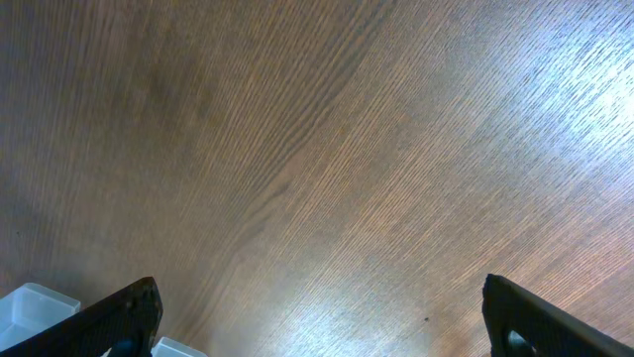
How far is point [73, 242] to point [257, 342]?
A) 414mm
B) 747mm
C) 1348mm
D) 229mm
D
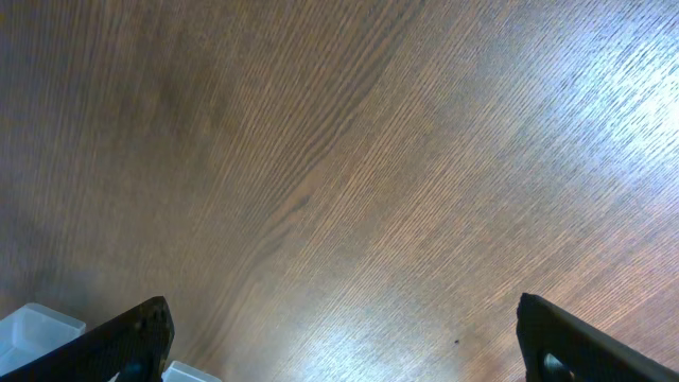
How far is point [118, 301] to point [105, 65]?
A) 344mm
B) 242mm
B
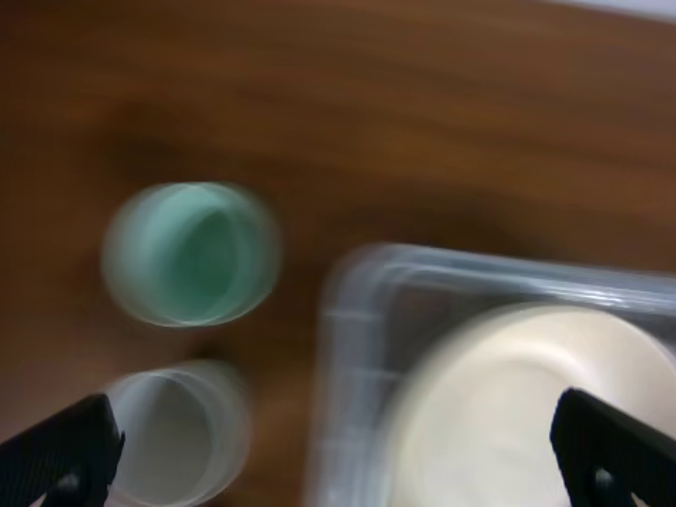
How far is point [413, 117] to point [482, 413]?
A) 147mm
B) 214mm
B
